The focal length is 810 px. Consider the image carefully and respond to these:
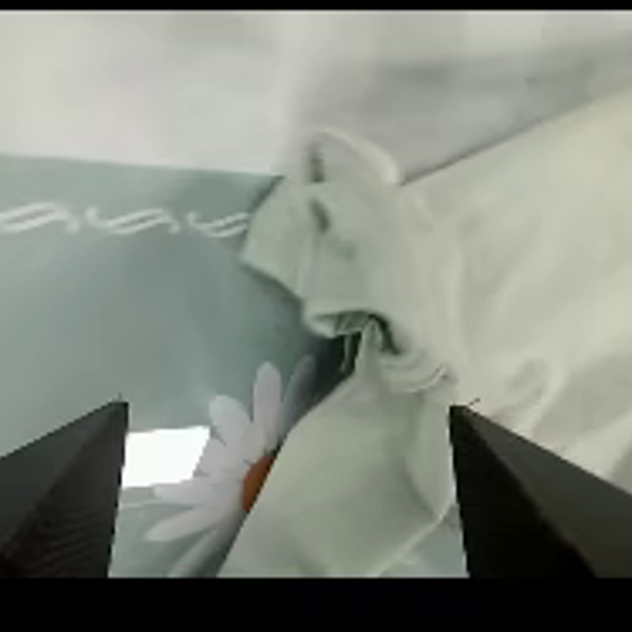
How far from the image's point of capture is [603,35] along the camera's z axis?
341 mm

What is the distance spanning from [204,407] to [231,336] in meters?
0.030

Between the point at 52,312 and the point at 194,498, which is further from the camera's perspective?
the point at 194,498

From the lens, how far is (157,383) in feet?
0.958

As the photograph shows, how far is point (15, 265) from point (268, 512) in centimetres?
15.9

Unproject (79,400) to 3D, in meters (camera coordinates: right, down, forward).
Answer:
(-0.081, 0.029, 0.277)

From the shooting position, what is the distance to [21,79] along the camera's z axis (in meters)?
0.225

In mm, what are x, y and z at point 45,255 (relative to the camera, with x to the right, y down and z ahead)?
(-84, -19, 249)

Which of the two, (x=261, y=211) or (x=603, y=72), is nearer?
(x=261, y=211)

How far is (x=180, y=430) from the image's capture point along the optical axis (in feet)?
1.005

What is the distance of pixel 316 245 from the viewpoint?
0.997ft

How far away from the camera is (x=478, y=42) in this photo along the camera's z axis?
306mm

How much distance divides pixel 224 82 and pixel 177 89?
0.053ft

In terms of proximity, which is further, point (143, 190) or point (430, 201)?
point (430, 201)

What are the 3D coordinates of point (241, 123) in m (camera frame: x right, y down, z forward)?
(-0.025, -0.064, 0.267)

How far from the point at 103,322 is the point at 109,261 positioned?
22 mm

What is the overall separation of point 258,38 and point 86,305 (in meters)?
0.103

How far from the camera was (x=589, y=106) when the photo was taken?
1.165ft

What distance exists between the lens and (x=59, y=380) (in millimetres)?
270

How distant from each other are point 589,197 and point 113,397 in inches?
9.30

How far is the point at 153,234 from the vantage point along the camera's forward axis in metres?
0.267
